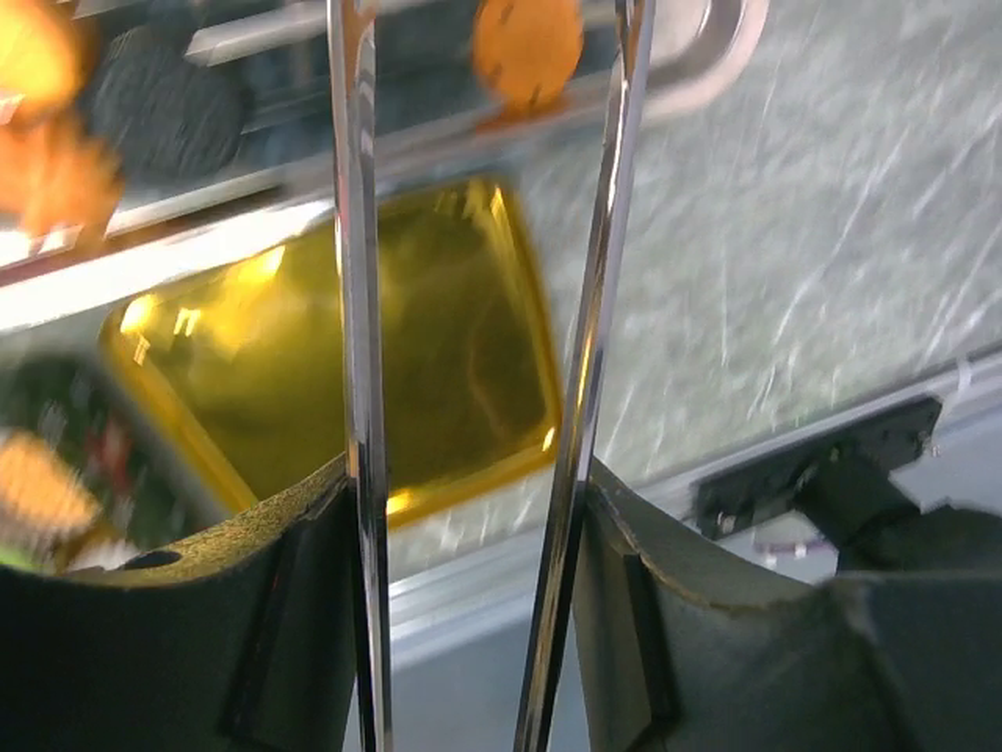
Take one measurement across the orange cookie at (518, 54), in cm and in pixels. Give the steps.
Actual size ≈ 4.1 cm
Endpoints: (473, 54), (580, 54)
Apparent size = 580 - 473 = 107 px
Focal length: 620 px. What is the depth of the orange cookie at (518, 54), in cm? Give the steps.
Distance from the camera = focal length * actual size / apparent size = 620 * 4.1 / 107 = 23.8 cm
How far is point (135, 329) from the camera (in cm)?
24.4
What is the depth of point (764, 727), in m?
0.04
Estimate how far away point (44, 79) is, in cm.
18.3
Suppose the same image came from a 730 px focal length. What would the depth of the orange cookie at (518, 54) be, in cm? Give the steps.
Distance from the camera = focal length * actual size / apparent size = 730 * 4.1 / 107 = 28.0 cm
